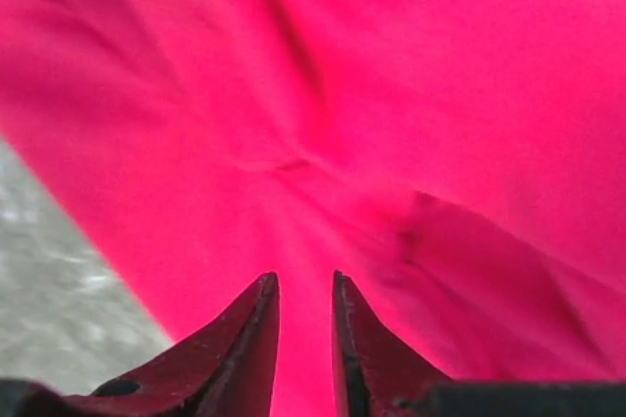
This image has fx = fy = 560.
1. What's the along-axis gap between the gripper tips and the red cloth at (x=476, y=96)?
0.033 m
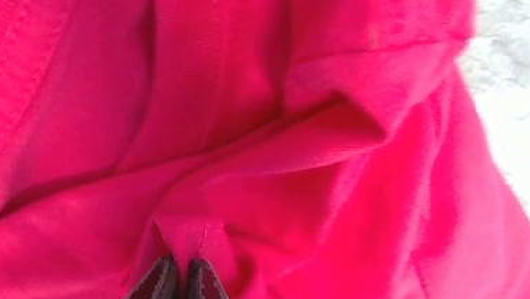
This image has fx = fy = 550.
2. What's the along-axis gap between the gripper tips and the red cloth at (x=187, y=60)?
0.039 m
